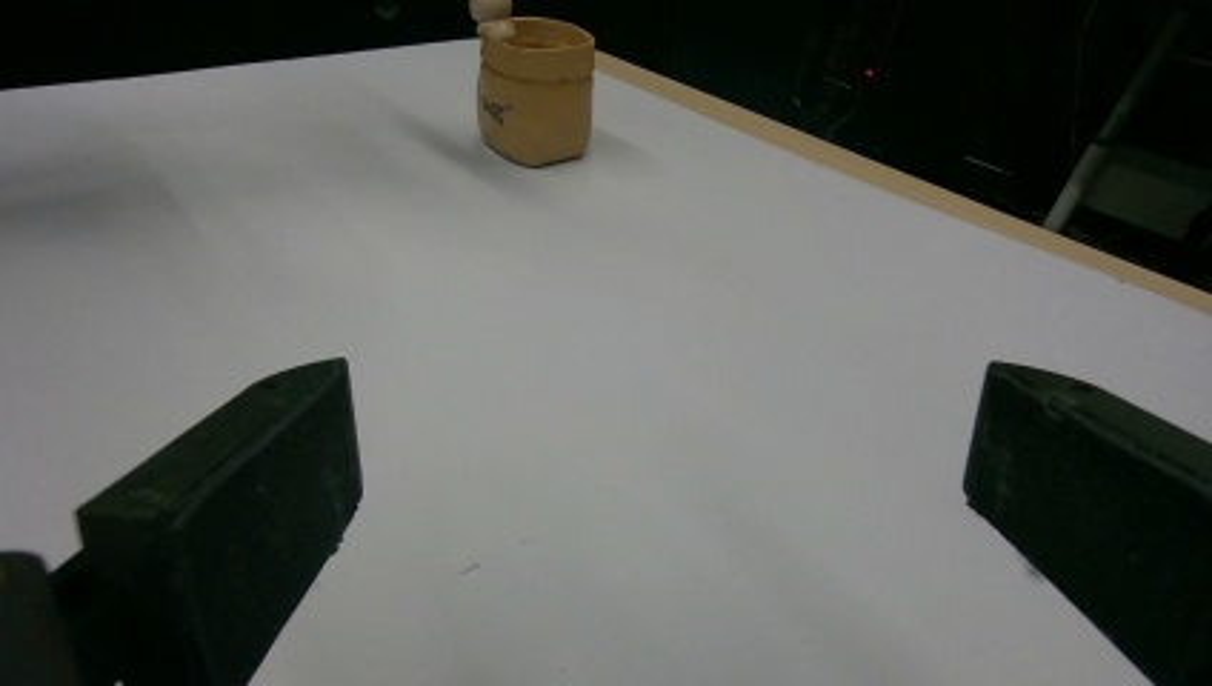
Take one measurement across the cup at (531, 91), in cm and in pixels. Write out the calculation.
True size ≈ 7.3 cm
Endpoints: (478, 91), (590, 91)
Size in the image = 590 − 478 = 112 px
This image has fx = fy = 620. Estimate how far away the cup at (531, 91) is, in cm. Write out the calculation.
Distance = focal length × true size ÷ size in the image = 620 × 7.3 ÷ 112 = 40.4 cm
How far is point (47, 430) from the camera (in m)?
0.220
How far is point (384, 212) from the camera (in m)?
0.357
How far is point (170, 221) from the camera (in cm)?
33.3
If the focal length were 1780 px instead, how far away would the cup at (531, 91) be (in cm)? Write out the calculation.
Distance = focal length × true size ÷ size in the image = 1780 × 7.3 ÷ 112 = 116.0 cm
